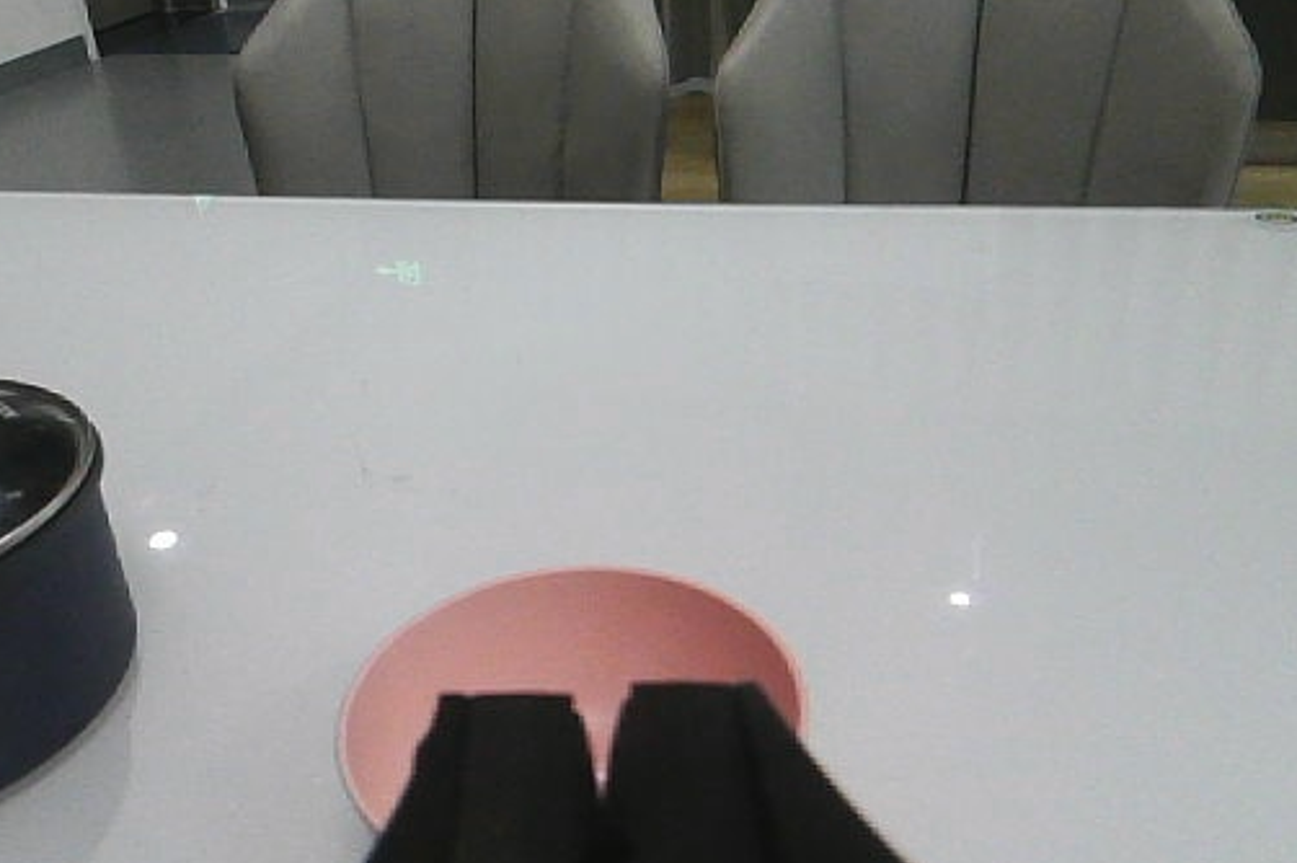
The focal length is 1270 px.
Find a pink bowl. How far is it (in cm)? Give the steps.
Location: (572, 667)
Endpoints: (342, 725), (771, 630)
Apparent span = √((771 − 342)² + (725 − 630)²) = 439 px
Physical span ≈ 13.5 cm
Depth = focal length × physical span ÷ apparent span = 1270 × 13.5 ÷ 439 = 39.1 cm
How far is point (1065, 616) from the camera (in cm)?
48.2
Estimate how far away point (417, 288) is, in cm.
81.8
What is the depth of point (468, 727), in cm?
10.9
